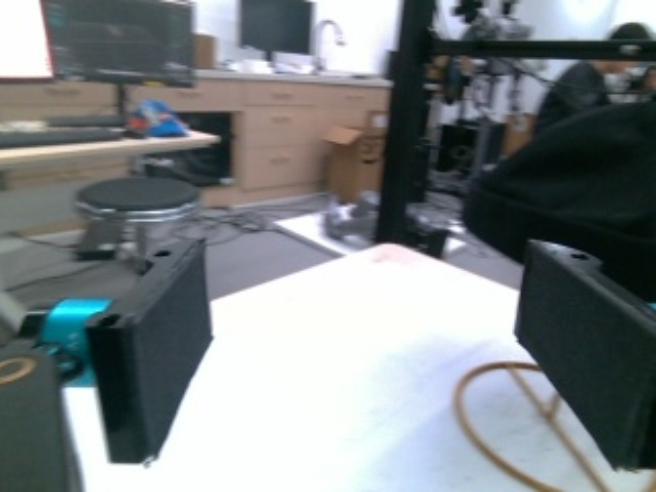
Please compute the straight-line distance between the spot at (359, 144) and the hat at pixel (642, 193). In centimeters, please. Number only. -> 275.1
Camera-to-spot at (359, 144) range in centimeters? Number only. -> 292.3
camera to the hat at pixel (642, 193) distance pls
In centimeters, please. Number only. -> 24.7
i need the depth for the spot at (577, 423)
In centimeters, please. Number only. -> 38.0
What distance is the spot at (431, 56) from the camera at in centimeters? Number only. -> 127.8
I'd like the distance from the camera to the spot at (505, 121). In centimeters, please. Number only. -> 401.2
depth of the spot at (298, 439)
In centimeters, please. Number only. -> 33.6
